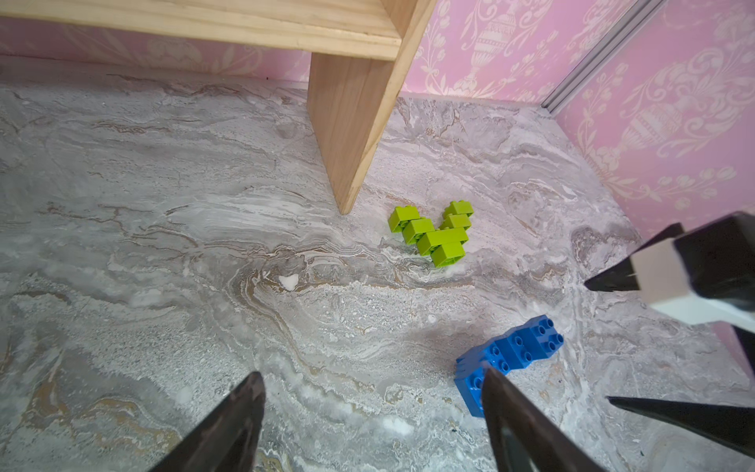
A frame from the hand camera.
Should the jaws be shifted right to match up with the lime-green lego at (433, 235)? yes
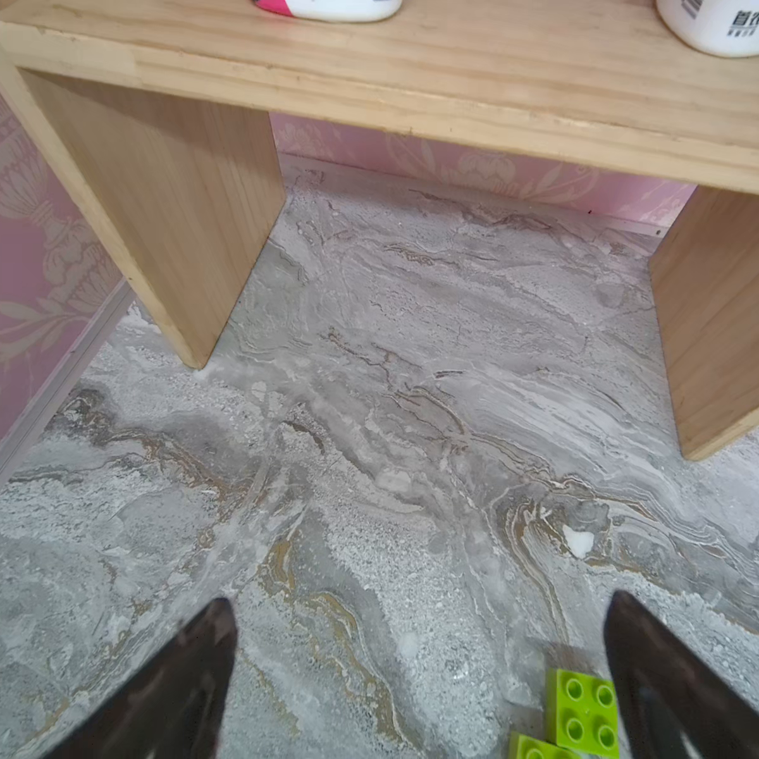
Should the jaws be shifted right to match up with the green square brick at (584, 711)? yes
